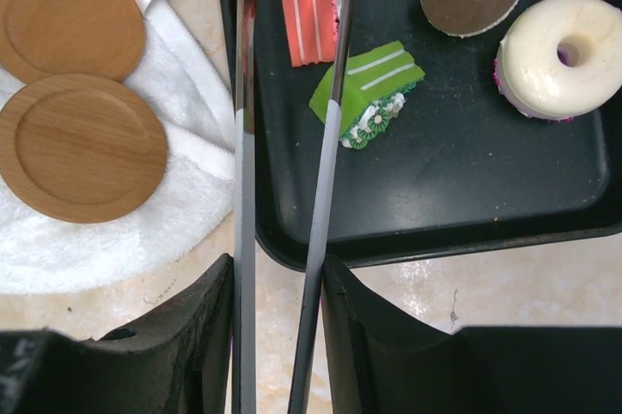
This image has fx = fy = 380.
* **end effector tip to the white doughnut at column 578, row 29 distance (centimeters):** 20.9
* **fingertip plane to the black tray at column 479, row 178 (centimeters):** 8.9
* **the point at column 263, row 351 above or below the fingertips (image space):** below
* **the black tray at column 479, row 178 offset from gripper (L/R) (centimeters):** right 12.4
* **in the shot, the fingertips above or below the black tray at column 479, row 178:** below
